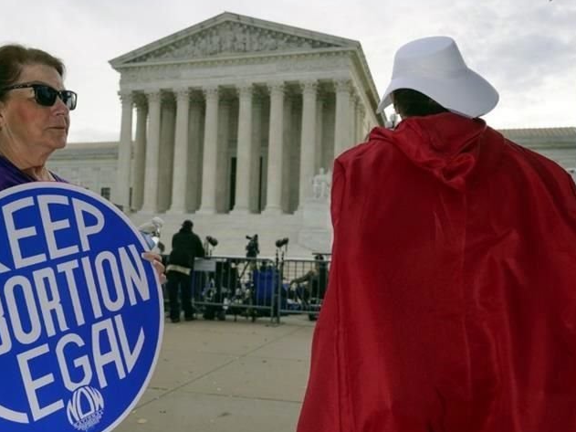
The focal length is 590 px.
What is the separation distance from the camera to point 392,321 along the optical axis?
1709mm

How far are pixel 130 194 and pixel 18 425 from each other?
46.7 metres

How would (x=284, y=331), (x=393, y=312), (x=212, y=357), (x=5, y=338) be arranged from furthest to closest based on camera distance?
(x=284, y=331), (x=212, y=357), (x=393, y=312), (x=5, y=338)

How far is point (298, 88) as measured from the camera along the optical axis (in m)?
43.6

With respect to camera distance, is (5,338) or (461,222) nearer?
(5,338)

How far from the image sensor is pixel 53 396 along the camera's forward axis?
152 cm

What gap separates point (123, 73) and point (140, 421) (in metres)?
44.8

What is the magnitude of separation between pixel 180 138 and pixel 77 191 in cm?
4457

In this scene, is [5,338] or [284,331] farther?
[284,331]

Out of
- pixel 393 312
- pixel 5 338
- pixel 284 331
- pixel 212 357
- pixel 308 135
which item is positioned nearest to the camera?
pixel 5 338

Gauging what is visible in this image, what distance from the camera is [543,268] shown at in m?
1.78

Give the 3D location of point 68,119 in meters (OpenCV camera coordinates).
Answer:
(-0.72, -0.32, 1.91)

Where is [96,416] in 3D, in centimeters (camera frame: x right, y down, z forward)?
(-54, 57, 162)

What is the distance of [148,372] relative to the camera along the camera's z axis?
5.86 feet

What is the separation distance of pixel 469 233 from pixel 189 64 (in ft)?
147

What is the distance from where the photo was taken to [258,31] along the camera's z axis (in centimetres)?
4292

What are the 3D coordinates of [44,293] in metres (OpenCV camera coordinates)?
(-0.66, 0.21, 1.56)

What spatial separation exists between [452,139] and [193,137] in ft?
152

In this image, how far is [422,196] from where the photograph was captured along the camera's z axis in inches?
70.3

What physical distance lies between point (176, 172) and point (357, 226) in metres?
44.1

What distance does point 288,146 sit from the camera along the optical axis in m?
44.6

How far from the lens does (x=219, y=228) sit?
132 feet

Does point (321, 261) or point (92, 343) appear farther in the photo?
point (321, 261)
